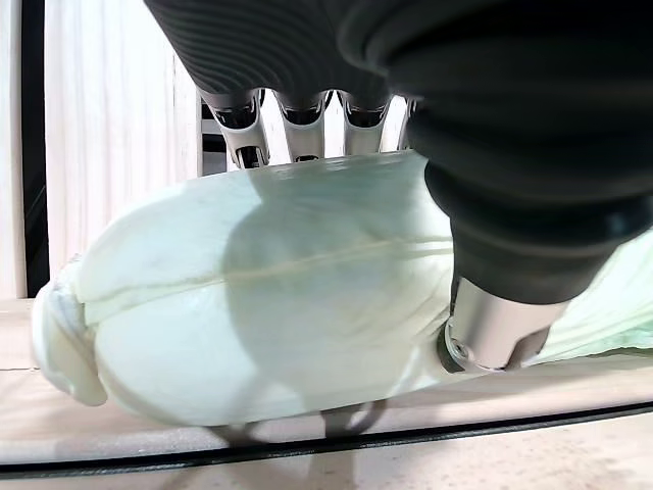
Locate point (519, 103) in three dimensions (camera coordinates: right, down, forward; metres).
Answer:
(0.024, -0.021, 0.041)

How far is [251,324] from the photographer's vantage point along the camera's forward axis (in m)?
0.087

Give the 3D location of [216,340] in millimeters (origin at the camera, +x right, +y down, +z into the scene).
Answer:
(-31, 21, 87)

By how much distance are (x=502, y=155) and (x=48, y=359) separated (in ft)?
0.382

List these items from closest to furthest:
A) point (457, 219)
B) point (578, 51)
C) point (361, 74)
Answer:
1. point (578, 51)
2. point (457, 219)
3. point (361, 74)

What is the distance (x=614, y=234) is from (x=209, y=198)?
9.3cm

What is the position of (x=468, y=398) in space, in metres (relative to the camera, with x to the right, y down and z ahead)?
(0.041, 0.040, 0.096)

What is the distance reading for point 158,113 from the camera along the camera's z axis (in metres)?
0.150

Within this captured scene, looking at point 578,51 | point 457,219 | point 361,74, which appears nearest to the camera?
point 578,51

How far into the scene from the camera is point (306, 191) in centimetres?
9.4

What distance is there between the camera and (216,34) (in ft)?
0.216

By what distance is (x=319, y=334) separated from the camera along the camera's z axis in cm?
8.9

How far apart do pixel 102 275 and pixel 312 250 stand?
0.058 metres

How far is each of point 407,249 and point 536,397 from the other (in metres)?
0.064

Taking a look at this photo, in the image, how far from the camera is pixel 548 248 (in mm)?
48

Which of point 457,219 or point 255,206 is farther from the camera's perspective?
point 255,206

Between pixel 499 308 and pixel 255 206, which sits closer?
pixel 499 308

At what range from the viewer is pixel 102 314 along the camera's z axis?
8.6 centimetres

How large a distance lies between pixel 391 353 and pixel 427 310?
0.059ft

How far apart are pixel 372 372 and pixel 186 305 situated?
0.180ft

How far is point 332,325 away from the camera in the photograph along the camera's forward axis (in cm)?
8.9

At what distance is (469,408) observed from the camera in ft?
0.305

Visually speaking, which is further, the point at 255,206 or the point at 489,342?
the point at 255,206
